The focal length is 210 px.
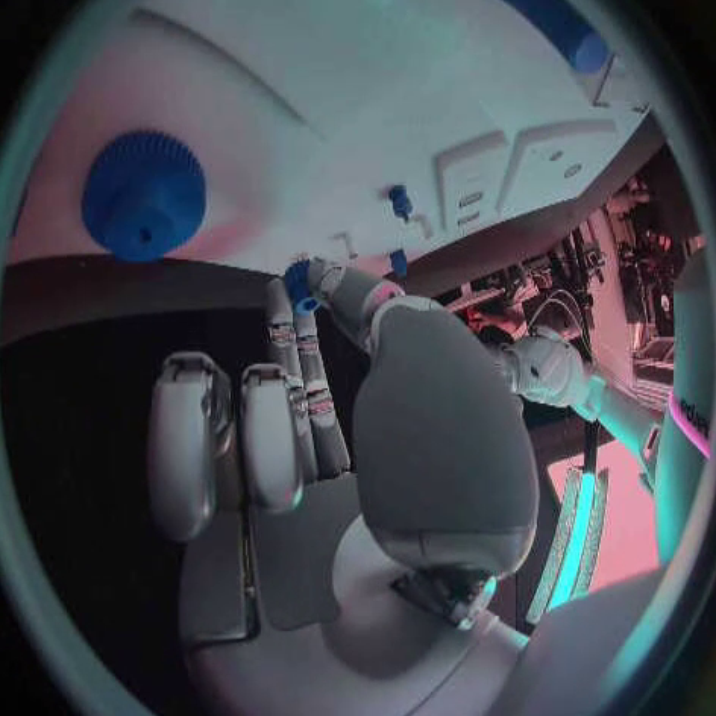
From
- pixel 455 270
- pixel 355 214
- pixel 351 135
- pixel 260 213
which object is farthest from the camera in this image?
pixel 455 270

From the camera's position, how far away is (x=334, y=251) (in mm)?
184

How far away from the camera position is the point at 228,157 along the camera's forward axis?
0.203 feet

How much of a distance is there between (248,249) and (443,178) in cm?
14.6

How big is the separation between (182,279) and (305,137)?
0.147 meters

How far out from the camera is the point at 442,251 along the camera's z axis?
10.82 inches

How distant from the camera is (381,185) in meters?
0.118

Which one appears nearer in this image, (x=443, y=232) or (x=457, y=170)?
(x=457, y=170)

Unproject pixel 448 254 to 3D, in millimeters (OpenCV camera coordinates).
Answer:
(145, -134, 294)

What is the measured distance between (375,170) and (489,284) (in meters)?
1.688

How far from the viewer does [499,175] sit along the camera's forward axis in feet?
0.383

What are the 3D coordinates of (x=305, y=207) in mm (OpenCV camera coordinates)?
(-33, -78, 116)

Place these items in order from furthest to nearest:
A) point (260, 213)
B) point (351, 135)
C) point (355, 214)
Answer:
point (355, 214), point (260, 213), point (351, 135)

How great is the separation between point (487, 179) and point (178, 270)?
0.837 ft

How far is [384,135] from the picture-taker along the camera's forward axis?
80mm

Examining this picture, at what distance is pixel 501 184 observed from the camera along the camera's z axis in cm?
12.9

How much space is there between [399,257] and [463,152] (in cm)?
13.4

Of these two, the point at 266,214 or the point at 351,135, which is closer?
the point at 351,135

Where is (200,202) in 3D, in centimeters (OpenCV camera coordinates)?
(-6.9, -5.6, 6.4)

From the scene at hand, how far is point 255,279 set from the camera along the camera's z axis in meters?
0.196

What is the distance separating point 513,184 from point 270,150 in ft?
0.631

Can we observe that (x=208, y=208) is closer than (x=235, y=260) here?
Yes

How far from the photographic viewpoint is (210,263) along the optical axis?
0.125m
